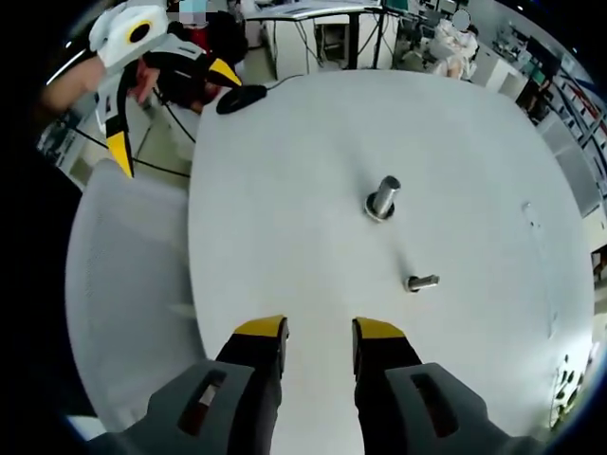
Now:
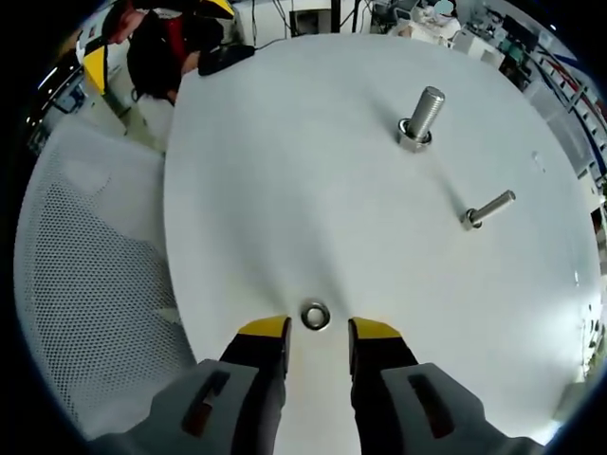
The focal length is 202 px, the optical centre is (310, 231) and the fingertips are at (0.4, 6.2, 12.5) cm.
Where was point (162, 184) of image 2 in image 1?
[187, 217]
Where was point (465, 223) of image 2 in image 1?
[405, 287]
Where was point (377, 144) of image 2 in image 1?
[346, 216]
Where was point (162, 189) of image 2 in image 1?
[187, 220]
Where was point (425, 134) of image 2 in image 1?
[384, 212]
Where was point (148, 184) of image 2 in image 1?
[175, 217]
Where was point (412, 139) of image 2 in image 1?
[374, 215]
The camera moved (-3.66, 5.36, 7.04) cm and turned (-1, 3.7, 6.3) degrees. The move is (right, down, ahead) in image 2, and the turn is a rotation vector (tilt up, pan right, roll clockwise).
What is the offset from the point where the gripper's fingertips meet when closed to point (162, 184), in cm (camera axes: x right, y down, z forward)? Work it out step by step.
Same point in image 1: (187, 217)
Lens distortion: too large to triangulate
Depth by eye: about 17.3 cm
Right of the camera: about -16.2 cm
Down from the camera: about -5.2 cm
From the fingertips = (right, down, depth) - fingertips = (-16.2, -5.2, 17.3) - (0.4, 6.2, 12.5) = (-16.6, -11.4, 4.8) cm
Would closing now pinch that exact spot? no
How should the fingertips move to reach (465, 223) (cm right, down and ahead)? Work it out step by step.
Same point in image 1: (405, 287)
Lens distortion: too large to triangulate
Depth by eye: about 13.8 cm
Right of the camera: about 13.5 cm
Down from the camera: about -0.7 cm
From the fingertips = (right, down, depth) - fingertips = (13.5, -0.7, 13.8) - (0.4, 6.2, 12.5) = (13.1, -6.9, 1.3) cm
Would closing now pinch that exact spot? no
